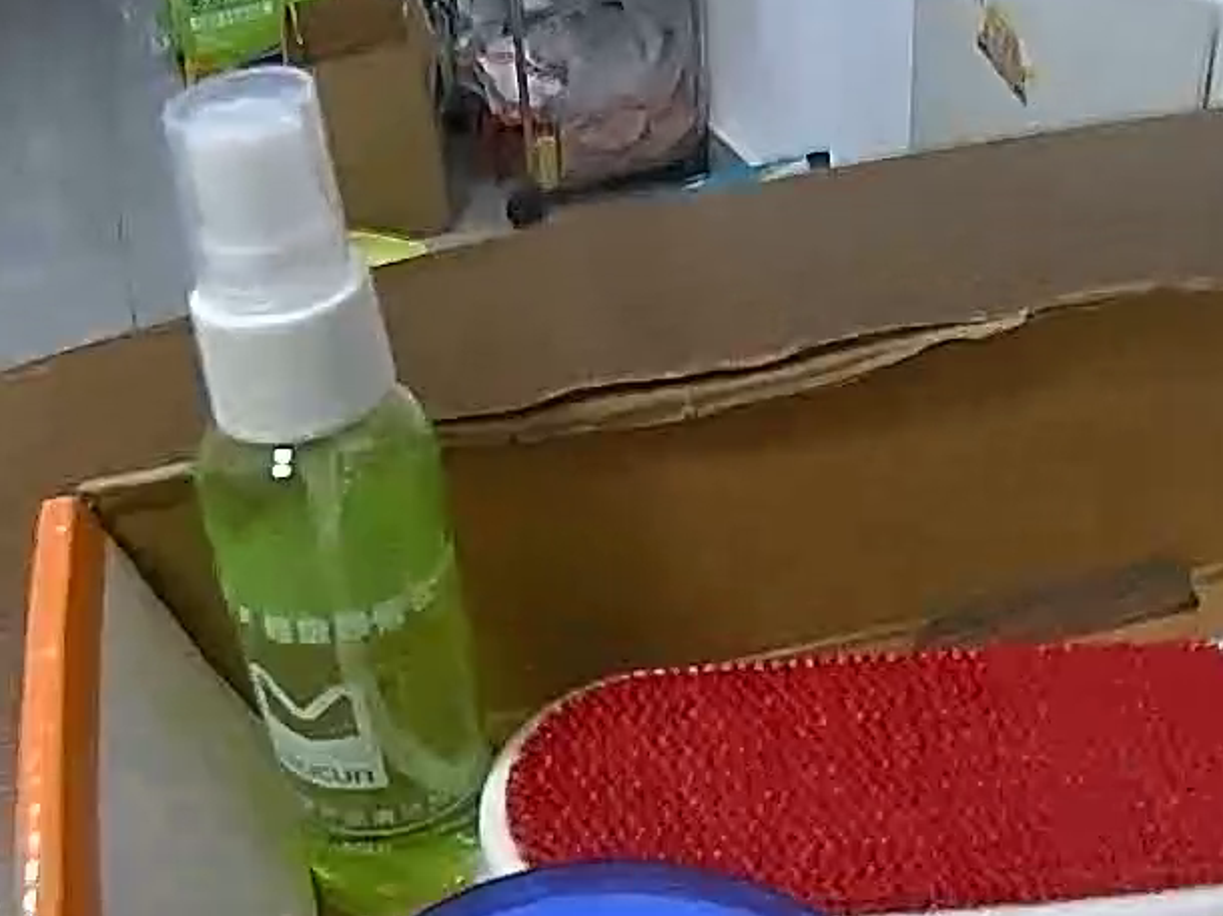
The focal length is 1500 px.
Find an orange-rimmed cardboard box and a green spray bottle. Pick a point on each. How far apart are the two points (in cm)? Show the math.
Orange-rimmed cardboard box: at (760, 421), depth: about 22.6 cm
Green spray bottle: at (315, 460), depth: about 17.6 cm
Difference across the image: about 5.9 cm
Depth difference = 22.6 - 17.6 = 5.0 cm
Straight-line distance = sqrt(difference across the image^2 + depth difference^2) = sqrt(5.9^2 + 5.0^2) = 7.7 cm
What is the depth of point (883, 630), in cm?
25.8
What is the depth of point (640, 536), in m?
0.23
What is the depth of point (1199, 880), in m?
0.19
